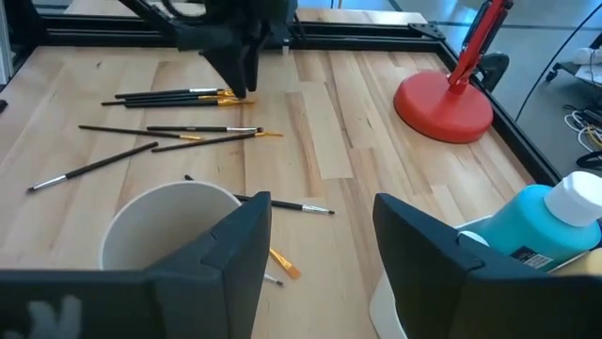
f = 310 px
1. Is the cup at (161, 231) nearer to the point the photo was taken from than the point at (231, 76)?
Yes.
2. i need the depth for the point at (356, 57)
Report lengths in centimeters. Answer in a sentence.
The distance between the lens and the point at (356, 57) is 56.9 cm.
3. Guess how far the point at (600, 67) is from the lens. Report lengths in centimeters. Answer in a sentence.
The point at (600, 67) sits 213.7 cm from the camera.
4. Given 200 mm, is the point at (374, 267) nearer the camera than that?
No.
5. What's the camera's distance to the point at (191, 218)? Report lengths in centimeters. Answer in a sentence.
The camera is separated from the point at (191, 218) by 22.0 cm.
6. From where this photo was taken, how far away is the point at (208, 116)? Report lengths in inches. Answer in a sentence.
The point at (208, 116) has a depth from the camera of 16.9 in.
